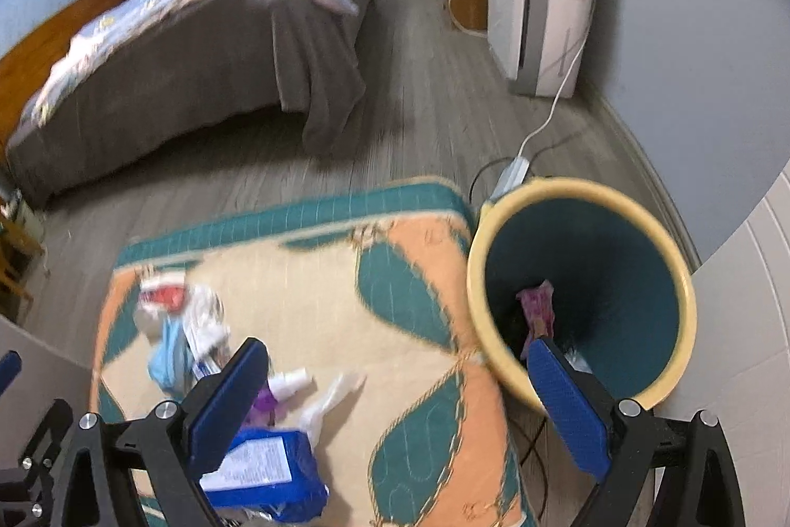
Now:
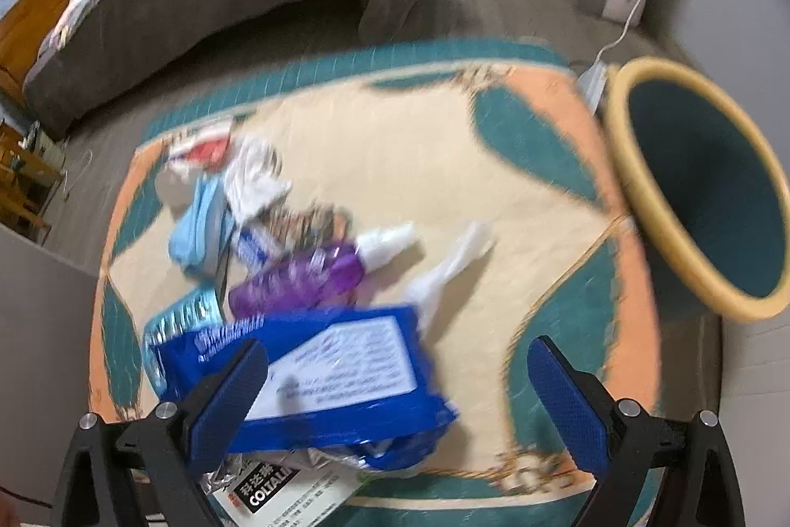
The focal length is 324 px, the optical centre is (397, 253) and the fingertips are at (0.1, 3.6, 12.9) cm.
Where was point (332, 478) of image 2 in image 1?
out of view
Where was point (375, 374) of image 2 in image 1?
[270, 470]
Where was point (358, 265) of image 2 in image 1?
[272, 396]
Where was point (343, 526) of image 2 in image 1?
out of view
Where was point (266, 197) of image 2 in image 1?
[213, 339]
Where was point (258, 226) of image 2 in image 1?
[209, 360]
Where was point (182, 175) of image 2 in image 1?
[153, 315]
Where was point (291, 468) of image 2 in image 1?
[237, 521]
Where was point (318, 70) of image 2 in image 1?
[247, 224]
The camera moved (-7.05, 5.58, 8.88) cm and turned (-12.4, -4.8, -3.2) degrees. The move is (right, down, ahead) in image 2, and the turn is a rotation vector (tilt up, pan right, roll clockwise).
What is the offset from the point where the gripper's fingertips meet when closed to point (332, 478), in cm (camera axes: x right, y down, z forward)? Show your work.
In image 1: out of view, so can't triangulate
Depth by eye ≈ 14.0 cm
Right of the camera ≈ -3.4 cm
Down from the camera ≈ 12.0 cm
From the fingertips = (right, down, depth) − fingertips = (-3.4, 12.0, 14.0) − (0.1, 3.6, 12.9) = (-3.5, 8.4, 1.1) cm
Between the fingers? no
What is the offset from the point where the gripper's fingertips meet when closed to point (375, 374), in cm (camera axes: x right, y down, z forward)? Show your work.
In image 1: (270, 470)
Lens distortion: too large to triangulate
Depth by eye ≈ 12.7 cm
Right of the camera ≈ -0.9 cm
Down from the camera ≈ 5.0 cm
From the fingertips = (right, down, depth) − fingertips = (-0.9, 5.0, 12.7) − (0.1, 3.6, 12.9) = (-1.0, 1.4, -0.2) cm
Between the fingers? maybe
